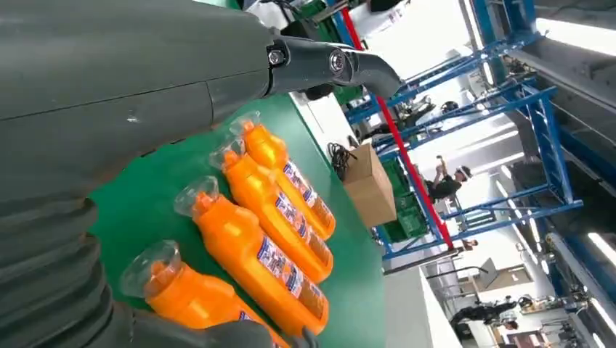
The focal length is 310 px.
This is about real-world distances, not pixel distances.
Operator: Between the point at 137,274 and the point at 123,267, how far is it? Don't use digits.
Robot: three centimetres
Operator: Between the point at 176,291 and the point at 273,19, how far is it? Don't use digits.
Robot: eighty-six centimetres
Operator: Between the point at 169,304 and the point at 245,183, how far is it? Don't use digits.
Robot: twenty-one centimetres
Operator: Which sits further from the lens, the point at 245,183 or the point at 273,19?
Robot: the point at 273,19
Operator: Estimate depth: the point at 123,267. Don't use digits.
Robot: thirty centimetres
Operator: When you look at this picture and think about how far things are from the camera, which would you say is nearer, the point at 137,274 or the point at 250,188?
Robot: the point at 137,274
